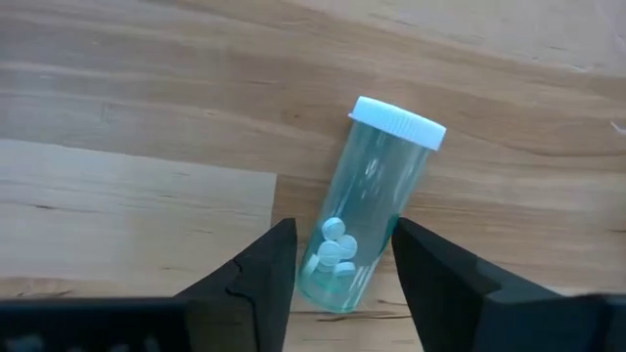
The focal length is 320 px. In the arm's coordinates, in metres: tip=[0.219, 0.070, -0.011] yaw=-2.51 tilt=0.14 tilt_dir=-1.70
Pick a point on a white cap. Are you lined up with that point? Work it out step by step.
White cap: pixel (396, 121)
Where the gripper would land: (349, 229)
Gap right in the image ≈ 0.011 m
Gap up in the image ≈ 0.038 m
Image right, in the arm's axes = (cos(yaw), sin(yaw)) = (cos(-2.51), sin(-2.51)) = (-0.807, -0.590)
Image up, in the arm's axes = (-sin(yaw), cos(yaw)) = (0.590, -0.807)
Move = gap right × image right + gap up × image up = 0.011 × (-0.807, -0.590) + 0.038 × (0.590, -0.807) = (0.014, -0.037) m
Goal = tip + move = (0.219, 0.070) + (0.014, -0.037) = (0.233, 0.033) m
Length of the move = √(0.014² + (-0.037)²) = 0.040 m
Lined up (within 0.02 m)? 0.040 ≥ 0.02, so no
